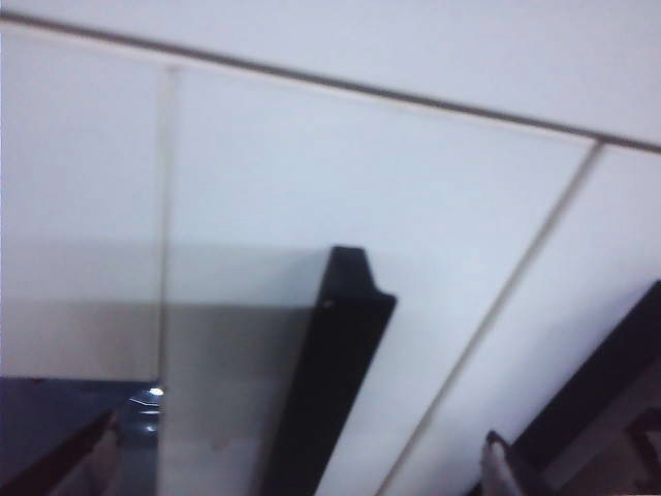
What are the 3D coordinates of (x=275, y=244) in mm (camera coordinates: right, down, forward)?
(-14, -1, 100)

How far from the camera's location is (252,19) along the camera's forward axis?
0.240ft

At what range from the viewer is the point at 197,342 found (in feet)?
0.378

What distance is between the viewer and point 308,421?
0.395 ft

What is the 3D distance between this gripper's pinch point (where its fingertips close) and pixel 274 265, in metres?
0.036

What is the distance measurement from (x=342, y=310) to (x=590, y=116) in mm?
62

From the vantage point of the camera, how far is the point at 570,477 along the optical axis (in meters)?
0.164

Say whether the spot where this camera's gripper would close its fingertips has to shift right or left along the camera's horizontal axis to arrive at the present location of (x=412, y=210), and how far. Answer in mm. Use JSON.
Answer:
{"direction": "right", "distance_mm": 25}

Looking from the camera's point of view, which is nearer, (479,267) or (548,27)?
(548,27)

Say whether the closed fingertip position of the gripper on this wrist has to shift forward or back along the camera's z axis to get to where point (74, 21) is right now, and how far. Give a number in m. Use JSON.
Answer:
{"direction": "back", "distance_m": 0.025}

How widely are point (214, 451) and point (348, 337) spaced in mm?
72

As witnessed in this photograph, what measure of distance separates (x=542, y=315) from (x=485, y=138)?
0.194 ft

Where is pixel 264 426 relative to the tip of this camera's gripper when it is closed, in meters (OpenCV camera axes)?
(-0.013, 0.015, 0.045)

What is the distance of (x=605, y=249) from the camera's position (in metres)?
0.116

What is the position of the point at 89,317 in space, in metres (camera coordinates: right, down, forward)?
(-0.056, 0.015, 0.106)

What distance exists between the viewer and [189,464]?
5.79 inches

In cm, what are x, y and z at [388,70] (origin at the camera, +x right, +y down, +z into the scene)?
(0.9, -3.1, 8.1)

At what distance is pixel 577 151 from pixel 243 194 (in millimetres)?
69

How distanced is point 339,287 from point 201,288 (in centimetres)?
3.2

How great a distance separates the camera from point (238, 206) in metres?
0.093

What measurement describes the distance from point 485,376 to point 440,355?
1.9 cm

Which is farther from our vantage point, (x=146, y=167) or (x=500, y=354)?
(x=500, y=354)

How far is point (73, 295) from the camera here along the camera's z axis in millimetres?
101

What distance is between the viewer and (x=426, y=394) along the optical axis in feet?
0.471

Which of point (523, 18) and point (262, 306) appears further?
point (262, 306)
